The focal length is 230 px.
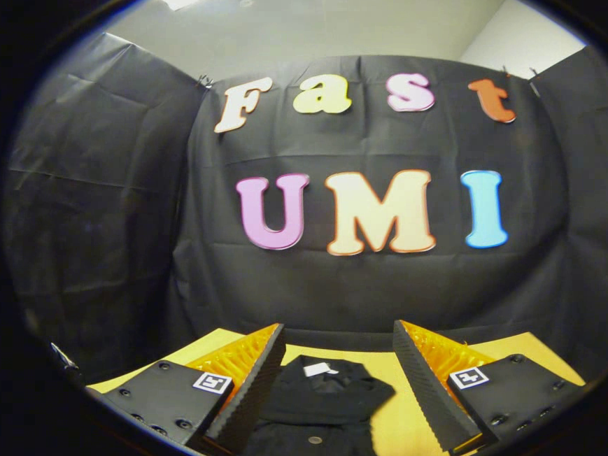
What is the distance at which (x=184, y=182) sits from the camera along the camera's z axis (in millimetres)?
909

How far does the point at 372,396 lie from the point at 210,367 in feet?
1.395

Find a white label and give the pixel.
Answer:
[317,368]

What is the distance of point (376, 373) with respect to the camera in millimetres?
443

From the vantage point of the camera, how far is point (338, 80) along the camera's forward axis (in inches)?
30.19

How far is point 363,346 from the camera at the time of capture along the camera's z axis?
701 millimetres

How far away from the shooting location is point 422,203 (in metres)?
0.670

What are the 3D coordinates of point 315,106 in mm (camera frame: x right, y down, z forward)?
(29, -541, 791)

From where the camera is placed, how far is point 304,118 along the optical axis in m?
0.796

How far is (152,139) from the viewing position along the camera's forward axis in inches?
29.91

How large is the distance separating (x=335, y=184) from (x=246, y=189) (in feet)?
1.059

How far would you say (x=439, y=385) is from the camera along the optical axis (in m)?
0.057

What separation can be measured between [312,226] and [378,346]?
0.538 m

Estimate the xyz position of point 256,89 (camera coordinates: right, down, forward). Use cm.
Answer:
(-23.5, -70.6, 85.2)

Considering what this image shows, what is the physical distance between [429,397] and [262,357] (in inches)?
3.38

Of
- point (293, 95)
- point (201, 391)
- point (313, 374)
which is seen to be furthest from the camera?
point (293, 95)

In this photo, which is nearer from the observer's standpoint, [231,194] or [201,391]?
[201,391]

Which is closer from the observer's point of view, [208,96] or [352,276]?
[352,276]

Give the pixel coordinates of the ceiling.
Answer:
[337, 15]
